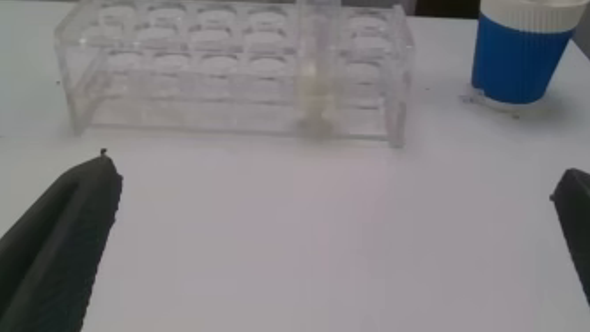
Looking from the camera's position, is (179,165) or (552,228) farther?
(179,165)

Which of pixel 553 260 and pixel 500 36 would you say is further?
pixel 500 36

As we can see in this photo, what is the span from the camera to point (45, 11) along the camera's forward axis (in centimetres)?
59.5

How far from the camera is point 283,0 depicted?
3.779ft

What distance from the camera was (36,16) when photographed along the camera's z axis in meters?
0.583

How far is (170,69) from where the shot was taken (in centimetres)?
38.9

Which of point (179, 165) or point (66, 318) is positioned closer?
point (66, 318)

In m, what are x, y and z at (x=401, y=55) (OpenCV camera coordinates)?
(0.071, -0.073, 0.390)

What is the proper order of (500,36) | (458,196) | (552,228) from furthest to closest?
1. (500,36)
2. (458,196)
3. (552,228)

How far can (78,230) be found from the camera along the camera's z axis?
9.6cm

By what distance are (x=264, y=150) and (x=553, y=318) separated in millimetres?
212

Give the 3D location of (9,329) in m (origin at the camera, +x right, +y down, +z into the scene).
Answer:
(-0.037, 0.021, 0.073)

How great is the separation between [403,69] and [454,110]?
0.092 metres

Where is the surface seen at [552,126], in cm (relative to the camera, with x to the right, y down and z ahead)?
(19.9, -3.0, 44.7)

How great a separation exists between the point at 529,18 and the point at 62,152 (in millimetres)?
341

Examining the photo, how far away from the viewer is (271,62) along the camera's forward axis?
390 mm

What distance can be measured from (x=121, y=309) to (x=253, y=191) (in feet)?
0.382

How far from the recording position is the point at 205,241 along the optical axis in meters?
0.331

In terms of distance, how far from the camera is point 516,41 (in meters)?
0.428

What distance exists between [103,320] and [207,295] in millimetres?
54

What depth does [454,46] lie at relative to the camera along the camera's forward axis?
0.560 metres

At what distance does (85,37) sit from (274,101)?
13.6 centimetres

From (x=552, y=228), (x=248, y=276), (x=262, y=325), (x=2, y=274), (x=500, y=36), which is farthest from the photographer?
(x=500, y=36)
